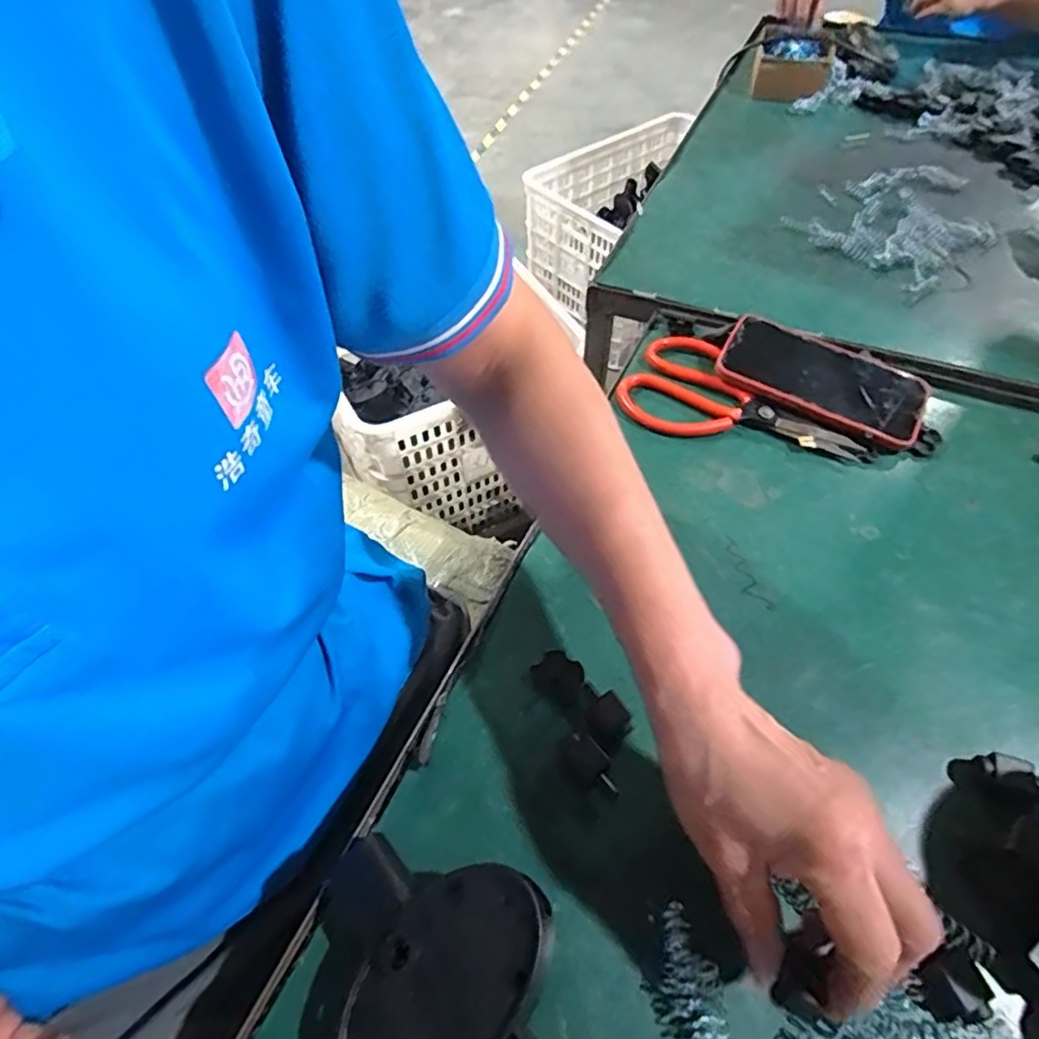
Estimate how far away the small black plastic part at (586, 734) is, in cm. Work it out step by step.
Endpoints: (561, 650), (615, 796)
Actual size ≈ 9.2 cm
Size in pixels = √((615 − 561)² + (796 − 650)²) = 156 px
Focal length ≈ 600 px
Distance = focal length × actual size ÷ size in pixels = 600 × 9.2 ÷ 156 = 35.4 cm
